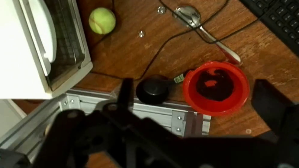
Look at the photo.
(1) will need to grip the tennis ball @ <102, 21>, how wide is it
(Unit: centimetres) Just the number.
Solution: 6.2
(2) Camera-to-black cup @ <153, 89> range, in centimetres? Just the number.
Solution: 61.0
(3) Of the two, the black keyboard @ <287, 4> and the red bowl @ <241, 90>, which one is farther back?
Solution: red bowl
